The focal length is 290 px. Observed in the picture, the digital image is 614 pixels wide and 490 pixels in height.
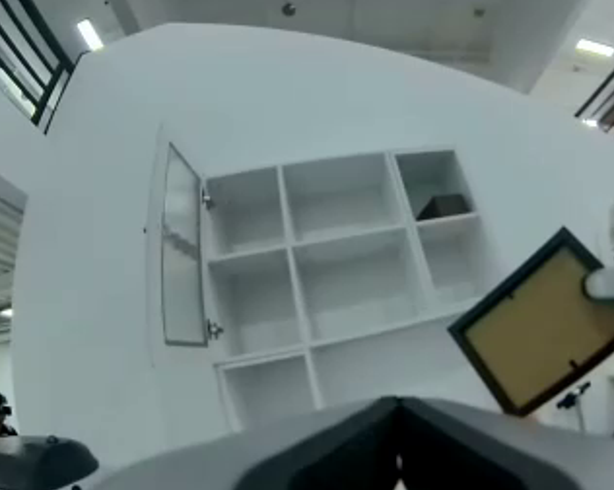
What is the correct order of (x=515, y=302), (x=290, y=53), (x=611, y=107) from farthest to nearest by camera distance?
(x=611, y=107) → (x=290, y=53) → (x=515, y=302)

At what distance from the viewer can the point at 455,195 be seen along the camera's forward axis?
97.2 centimetres

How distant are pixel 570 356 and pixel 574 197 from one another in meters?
1.584

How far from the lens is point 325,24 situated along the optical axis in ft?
11.291

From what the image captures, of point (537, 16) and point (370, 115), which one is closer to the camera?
point (370, 115)

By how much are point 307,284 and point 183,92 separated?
132.6cm

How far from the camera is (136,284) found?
4.047 feet

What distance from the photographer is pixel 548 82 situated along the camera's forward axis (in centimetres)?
338.8

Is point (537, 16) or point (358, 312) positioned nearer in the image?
point (358, 312)

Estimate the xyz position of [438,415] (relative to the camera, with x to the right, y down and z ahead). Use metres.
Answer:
(0.040, 0.056, 0.079)

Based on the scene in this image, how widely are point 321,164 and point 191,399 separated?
40.02 inches

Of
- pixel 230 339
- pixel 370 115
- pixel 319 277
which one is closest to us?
pixel 230 339

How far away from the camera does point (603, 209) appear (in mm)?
1106

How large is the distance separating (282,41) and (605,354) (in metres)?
2.113

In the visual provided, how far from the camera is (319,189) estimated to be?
1.224m

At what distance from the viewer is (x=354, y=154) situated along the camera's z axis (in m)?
1.041

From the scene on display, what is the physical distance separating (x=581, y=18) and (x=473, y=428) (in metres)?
5.708

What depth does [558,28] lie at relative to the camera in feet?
8.504

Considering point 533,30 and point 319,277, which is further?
point 533,30

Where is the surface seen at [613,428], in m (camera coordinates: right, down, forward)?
(1.325, 0.854, 0.721)

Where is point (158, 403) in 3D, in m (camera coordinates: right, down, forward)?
(-0.609, 0.605, 1.062)

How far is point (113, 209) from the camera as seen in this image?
1.375 metres

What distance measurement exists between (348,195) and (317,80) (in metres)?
0.760
